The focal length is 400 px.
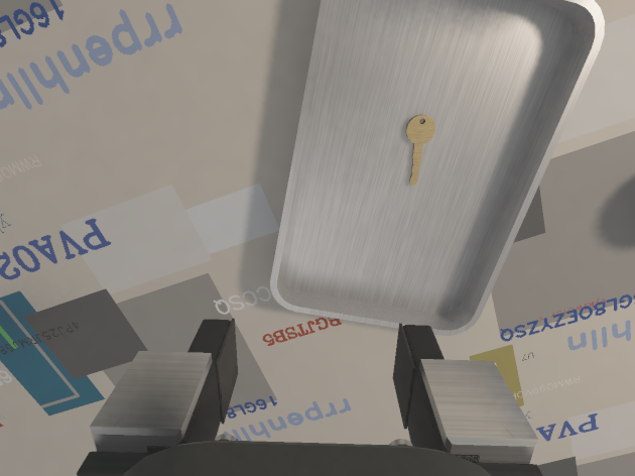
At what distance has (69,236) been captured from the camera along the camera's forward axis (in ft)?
1.08

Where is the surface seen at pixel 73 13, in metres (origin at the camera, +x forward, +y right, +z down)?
(0.264, -0.159, -0.146)

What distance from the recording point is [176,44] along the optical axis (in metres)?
0.27

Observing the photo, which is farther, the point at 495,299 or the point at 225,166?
the point at 495,299

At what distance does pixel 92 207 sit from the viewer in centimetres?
32.0

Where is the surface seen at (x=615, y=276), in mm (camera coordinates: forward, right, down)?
(353, 260, 34)

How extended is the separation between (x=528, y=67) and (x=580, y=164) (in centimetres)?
8.9

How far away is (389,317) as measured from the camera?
0.34 meters

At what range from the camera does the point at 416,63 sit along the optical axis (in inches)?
10.89

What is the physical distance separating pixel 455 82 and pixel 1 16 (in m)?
0.30

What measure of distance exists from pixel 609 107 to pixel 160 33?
319mm

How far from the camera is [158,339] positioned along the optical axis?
0.37 meters

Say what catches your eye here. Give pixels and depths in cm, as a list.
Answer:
- key (418,139): 29.5 cm
- tray (469,168): 30.8 cm

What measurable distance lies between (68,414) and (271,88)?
383 mm

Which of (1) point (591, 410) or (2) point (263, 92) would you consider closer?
(2) point (263, 92)

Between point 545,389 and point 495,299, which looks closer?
point 495,299

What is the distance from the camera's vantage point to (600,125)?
0.980 ft

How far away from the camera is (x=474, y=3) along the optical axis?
10.33 inches
